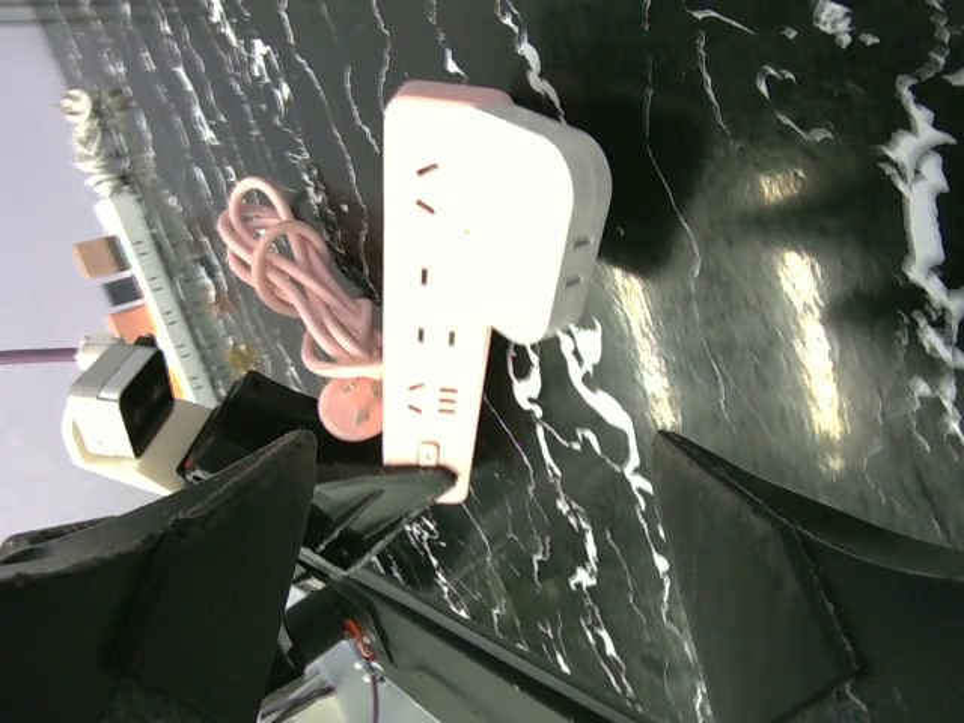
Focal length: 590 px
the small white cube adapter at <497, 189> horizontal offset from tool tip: 0.5 cm to the right
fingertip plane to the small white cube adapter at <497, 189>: 6.8 cm
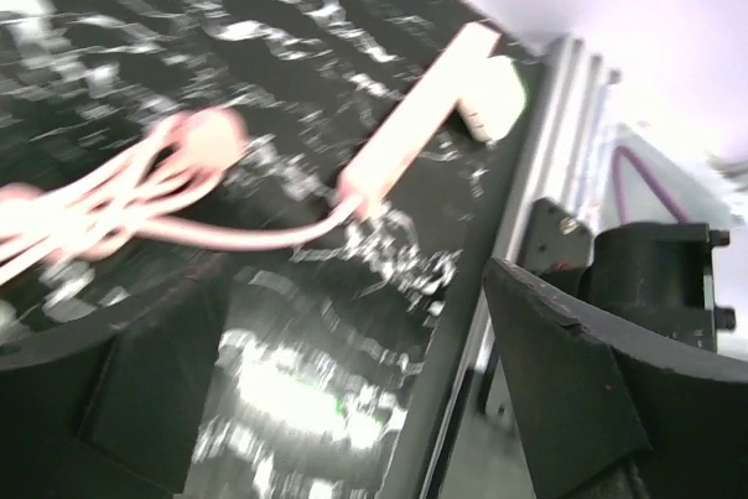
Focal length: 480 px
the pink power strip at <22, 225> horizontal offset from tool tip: 17.0 cm to the left
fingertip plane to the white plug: 25.6 cm
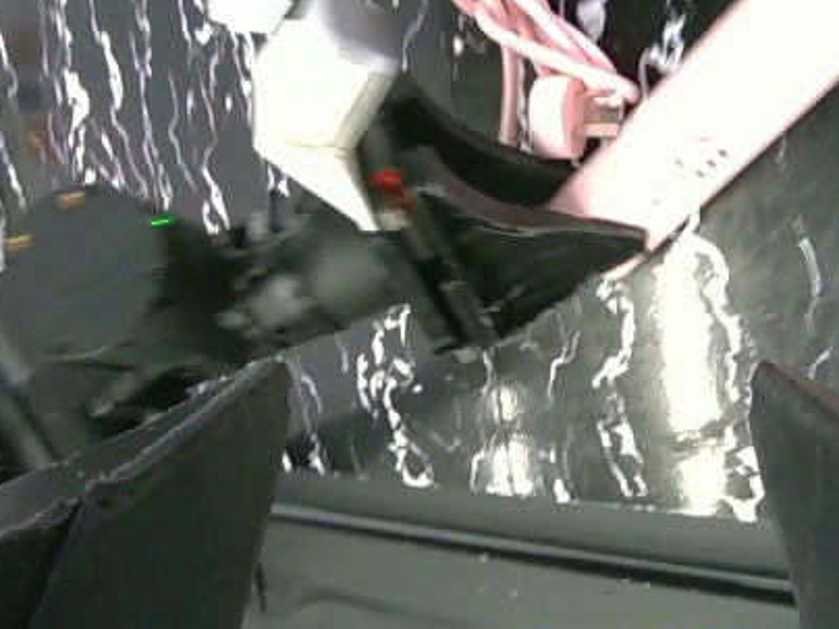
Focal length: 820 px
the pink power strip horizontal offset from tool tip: 9.5 cm to the right
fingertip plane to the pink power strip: 16.8 cm
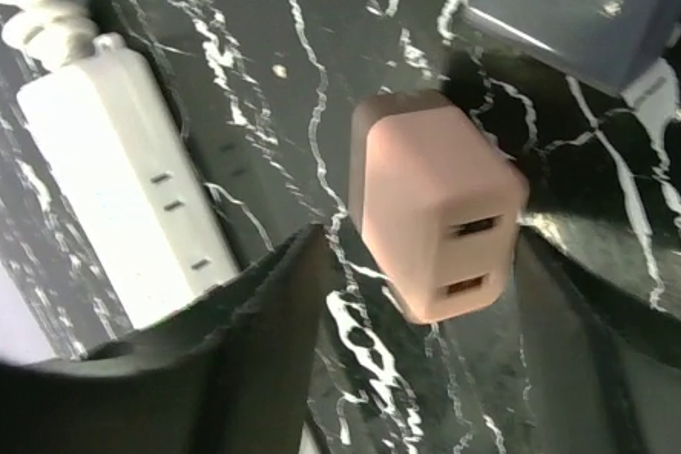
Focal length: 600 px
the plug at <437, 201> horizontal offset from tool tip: 0.4 cm to the right
